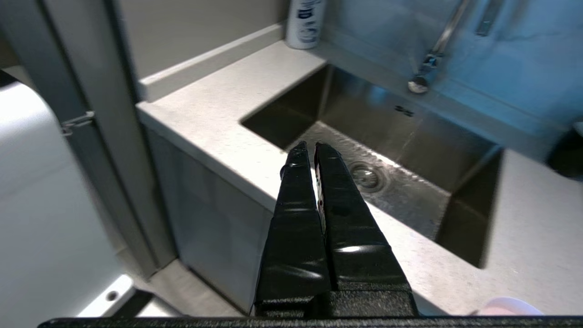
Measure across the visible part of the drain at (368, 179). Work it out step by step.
Actual size: about 10.0 cm
Edges: (359, 162), (375, 191)
Size in the image = sqrt((375 - 359)^2 + (191 - 162)^2) = 33 px
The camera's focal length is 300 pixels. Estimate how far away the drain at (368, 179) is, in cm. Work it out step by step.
Distance from the camera = focal length * actual size / size in the image = 300 * 10.0 / 33 = 90.9 cm
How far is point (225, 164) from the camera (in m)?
0.510
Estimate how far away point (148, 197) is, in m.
0.874
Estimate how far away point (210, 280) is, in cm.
109.1
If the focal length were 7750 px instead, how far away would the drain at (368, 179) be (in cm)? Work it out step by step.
Distance from the camera = focal length * actual size / size in the image = 7750 * 10.0 / 33 = 2348.5 cm
